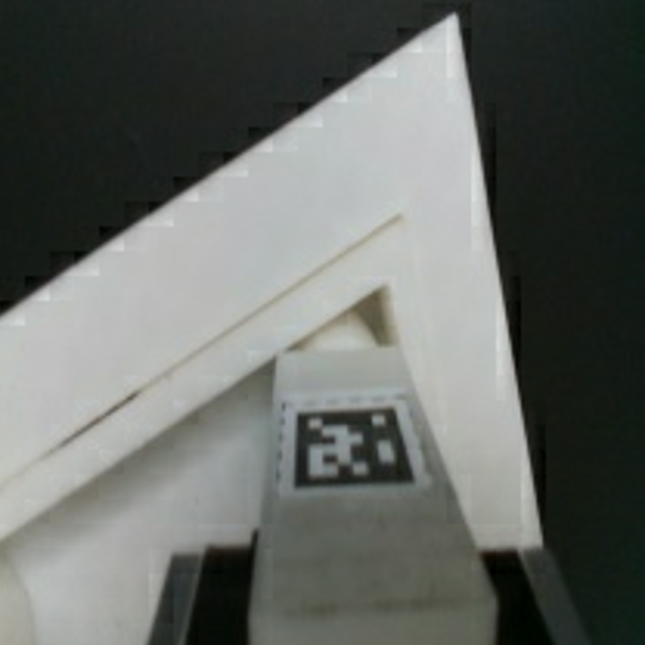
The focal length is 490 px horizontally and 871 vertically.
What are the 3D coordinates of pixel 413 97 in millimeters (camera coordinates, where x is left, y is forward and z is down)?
(-21, 114, -29)

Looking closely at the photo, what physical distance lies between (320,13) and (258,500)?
0.085 metres

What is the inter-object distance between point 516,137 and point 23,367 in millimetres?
137

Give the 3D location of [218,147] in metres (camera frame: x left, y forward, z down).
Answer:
(0.030, 0.140, -0.028)

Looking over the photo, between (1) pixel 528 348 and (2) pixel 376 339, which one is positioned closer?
(2) pixel 376 339

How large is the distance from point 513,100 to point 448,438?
0.062m

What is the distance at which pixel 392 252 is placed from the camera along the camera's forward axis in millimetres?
118

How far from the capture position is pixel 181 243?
11.4 centimetres

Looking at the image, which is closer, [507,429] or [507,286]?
[507,429]

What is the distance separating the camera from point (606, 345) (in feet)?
0.518

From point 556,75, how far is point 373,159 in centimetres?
6.8

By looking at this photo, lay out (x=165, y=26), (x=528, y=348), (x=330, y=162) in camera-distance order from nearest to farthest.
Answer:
(x=330, y=162), (x=165, y=26), (x=528, y=348)

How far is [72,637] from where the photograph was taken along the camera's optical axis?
6.15 inches

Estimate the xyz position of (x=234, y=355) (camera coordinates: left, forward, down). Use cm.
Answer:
(2.2, 12.0, 0.4)

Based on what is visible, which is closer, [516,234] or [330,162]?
[330,162]

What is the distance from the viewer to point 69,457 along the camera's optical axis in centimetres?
12.0

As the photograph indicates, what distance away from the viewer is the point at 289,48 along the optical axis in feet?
0.454

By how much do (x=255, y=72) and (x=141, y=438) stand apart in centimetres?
6.4

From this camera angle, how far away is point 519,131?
14.6 cm

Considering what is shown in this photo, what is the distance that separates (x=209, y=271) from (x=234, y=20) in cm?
4.5

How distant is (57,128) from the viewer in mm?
137

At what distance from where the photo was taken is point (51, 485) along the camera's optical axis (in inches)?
4.76

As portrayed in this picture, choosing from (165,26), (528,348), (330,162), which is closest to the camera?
(330,162)
